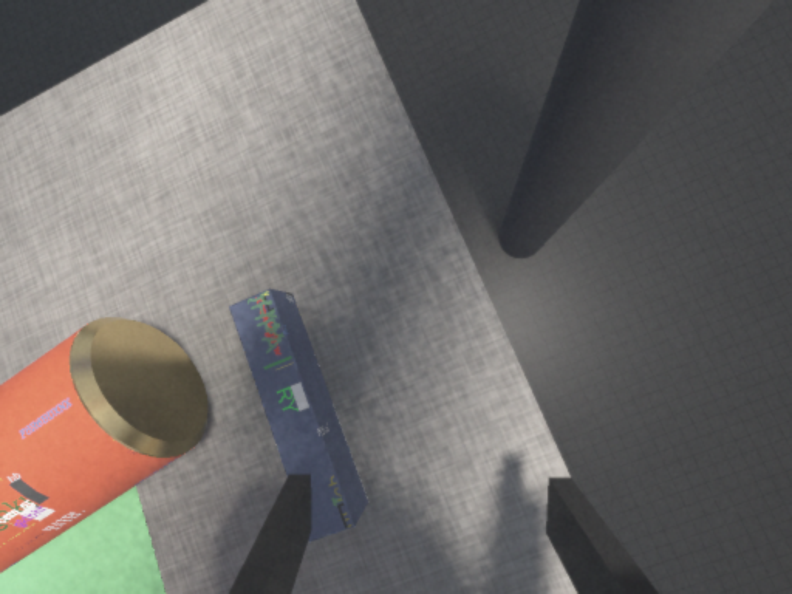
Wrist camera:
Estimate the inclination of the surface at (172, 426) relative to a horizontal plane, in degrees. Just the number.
90

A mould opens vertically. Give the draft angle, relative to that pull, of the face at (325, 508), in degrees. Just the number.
90

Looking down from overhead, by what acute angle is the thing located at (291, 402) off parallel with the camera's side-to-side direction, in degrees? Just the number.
68

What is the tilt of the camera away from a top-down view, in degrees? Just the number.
10

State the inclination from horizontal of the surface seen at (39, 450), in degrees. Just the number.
14

